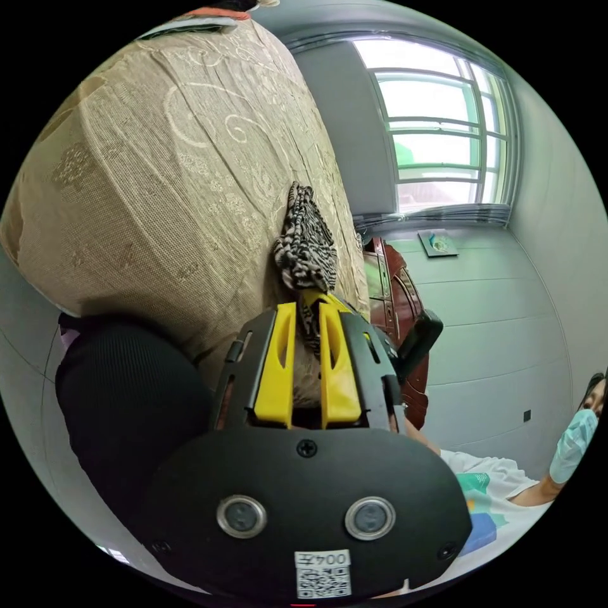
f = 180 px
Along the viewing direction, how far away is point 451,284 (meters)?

1.88 meters.

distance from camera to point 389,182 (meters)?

2.08 meters.

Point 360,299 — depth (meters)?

1.70 meters.

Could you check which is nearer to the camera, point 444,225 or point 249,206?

Point 249,206.

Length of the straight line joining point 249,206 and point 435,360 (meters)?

2.09 meters.

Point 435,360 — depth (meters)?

1.57 meters.

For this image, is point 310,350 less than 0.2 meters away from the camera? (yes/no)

No.

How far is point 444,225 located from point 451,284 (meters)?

1.27 meters.

